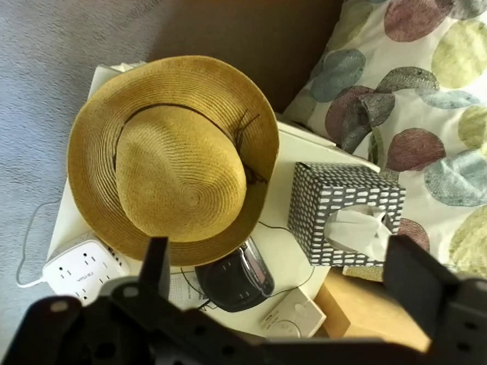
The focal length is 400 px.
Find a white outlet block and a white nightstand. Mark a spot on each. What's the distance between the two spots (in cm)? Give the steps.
White outlet block: at (87, 268), depth ≈ 63.2 cm
White nightstand: at (284, 142), depth ≈ 61.1 cm
Offset in the image plane ≈ 36.2 cm
Depth offset = 63.2 - 61.1 = 2.1 cm
Distance = √(offset in the image plane² + depth offset²) = √(36.2² + 2.1²) = 36.3 cm
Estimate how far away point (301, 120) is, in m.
1.033
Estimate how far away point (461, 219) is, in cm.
72.3
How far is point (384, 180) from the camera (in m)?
0.536
